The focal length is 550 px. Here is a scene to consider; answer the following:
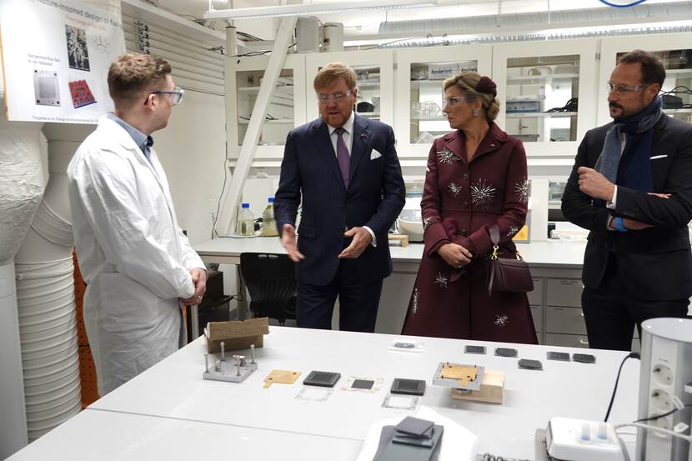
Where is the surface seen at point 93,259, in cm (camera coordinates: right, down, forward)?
(-86, 10, 188)

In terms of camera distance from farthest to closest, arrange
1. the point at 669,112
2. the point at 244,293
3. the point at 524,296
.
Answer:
the point at 244,293 → the point at 669,112 → the point at 524,296

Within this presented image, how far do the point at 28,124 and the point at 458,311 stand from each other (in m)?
1.99

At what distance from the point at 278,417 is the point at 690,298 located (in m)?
1.90

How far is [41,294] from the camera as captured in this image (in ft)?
8.46

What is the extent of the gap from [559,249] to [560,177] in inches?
21.4

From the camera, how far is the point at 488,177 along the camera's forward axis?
2191 mm

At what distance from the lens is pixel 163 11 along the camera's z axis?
371 centimetres

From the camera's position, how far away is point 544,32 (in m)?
4.14

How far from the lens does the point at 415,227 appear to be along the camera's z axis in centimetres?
359

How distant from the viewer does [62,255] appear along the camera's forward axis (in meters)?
2.66

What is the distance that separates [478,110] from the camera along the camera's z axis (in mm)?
2229

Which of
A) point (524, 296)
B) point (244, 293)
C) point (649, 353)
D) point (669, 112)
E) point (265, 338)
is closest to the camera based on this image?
point (649, 353)

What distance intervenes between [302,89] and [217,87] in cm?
138

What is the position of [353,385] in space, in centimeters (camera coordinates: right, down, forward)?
(2, 39, 139)

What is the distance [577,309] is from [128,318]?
236 centimetres

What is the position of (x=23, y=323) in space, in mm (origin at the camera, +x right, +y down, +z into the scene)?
(-1502, 431, 2561)

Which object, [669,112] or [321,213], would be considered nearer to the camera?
[321,213]

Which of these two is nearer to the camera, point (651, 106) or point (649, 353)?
point (649, 353)

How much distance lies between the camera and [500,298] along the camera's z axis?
7.01ft

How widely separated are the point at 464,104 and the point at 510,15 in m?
2.44

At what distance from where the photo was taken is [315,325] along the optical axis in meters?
2.40
